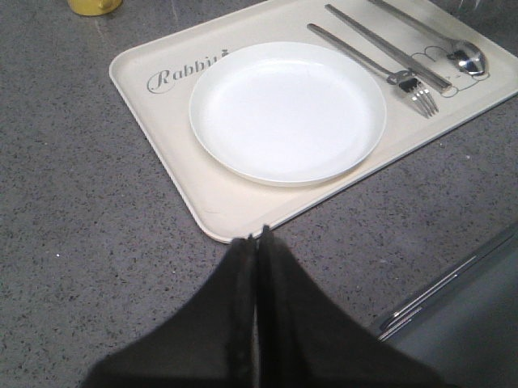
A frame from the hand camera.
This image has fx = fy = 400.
Q: Looking at the picture, what's the actual width of the round white plate near <288, 113>?
(A) 37.3 centimetres
(B) 26.0 centimetres
(C) 18.1 centimetres
(D) 12.6 centimetres
A: C
Q: Distance of the fork near <405, 80> from the lens?
(A) 40.6 centimetres
(B) 74.4 centimetres
A: A
Q: Where along the depth axis is the round white plate near <288, 113>, counting from the camera?
(A) 81.3 centimetres
(B) 38.7 centimetres
A: B
